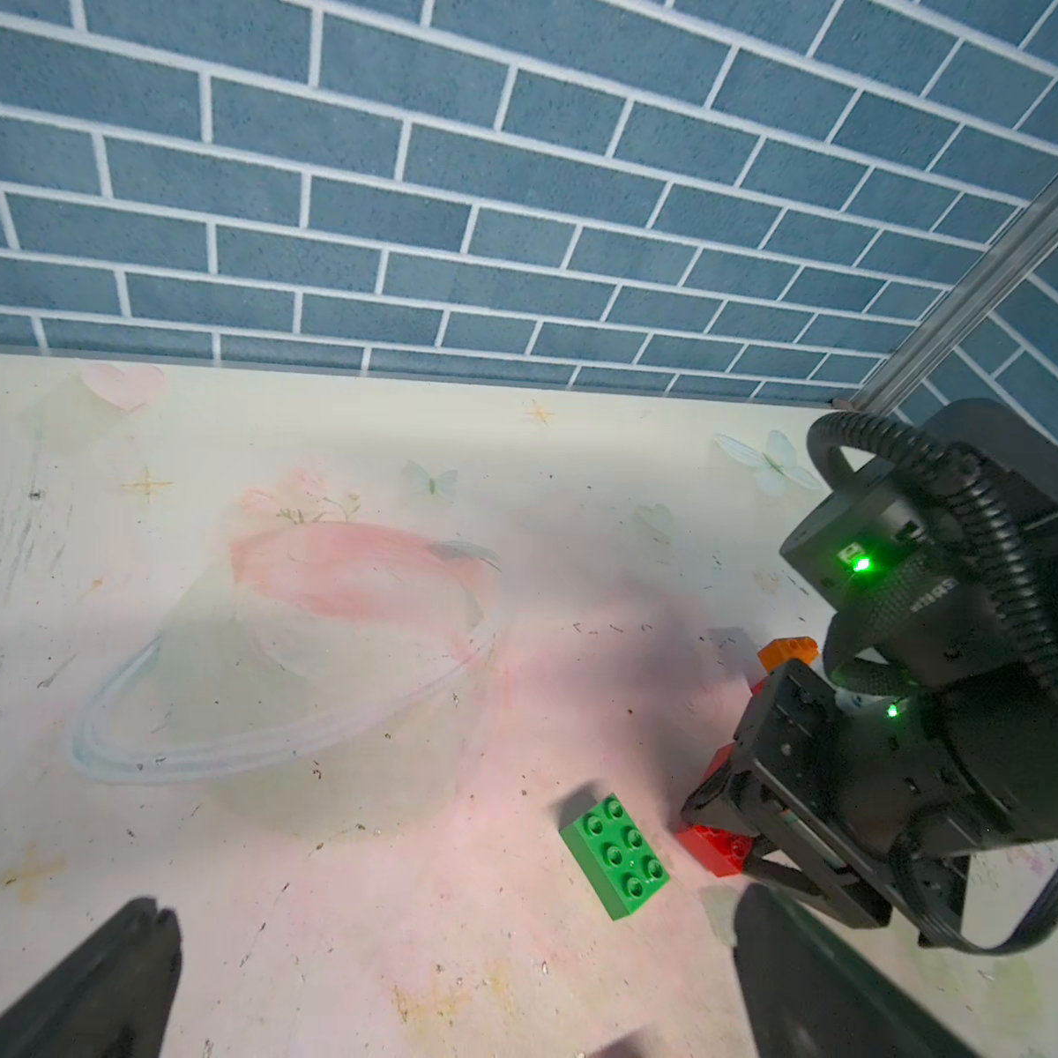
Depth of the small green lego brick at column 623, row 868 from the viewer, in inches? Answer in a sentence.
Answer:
The depth of the small green lego brick at column 623, row 868 is 11.8 in.
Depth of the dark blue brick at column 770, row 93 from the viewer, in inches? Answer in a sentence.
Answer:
The depth of the dark blue brick at column 770, row 93 is 16.7 in.
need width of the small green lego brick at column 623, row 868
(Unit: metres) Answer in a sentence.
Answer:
The small green lego brick at column 623, row 868 is approximately 0.035 m in width.
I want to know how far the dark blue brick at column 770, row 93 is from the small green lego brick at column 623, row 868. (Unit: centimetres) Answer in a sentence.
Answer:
The distance of the dark blue brick at column 770, row 93 from the small green lego brick at column 623, row 868 is about 49.5 cm.
